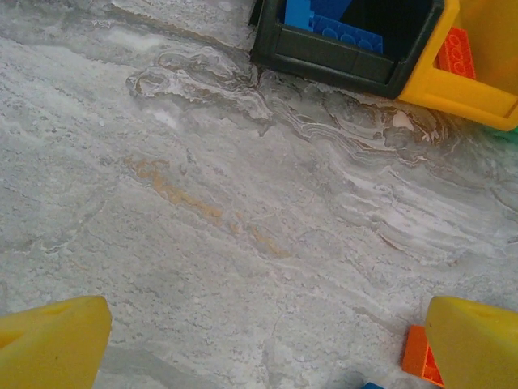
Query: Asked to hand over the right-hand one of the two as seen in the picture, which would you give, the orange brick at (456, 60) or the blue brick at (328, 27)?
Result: the orange brick
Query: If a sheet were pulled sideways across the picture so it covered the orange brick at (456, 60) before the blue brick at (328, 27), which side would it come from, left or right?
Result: right
